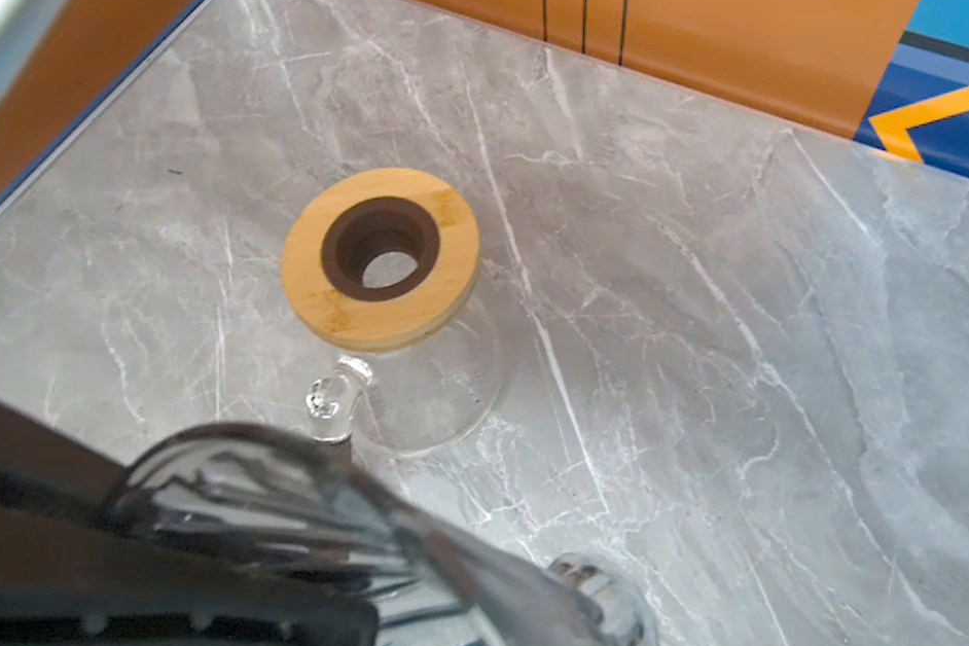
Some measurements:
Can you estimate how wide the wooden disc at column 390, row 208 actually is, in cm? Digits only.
10
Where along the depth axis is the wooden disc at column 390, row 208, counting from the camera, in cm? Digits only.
36
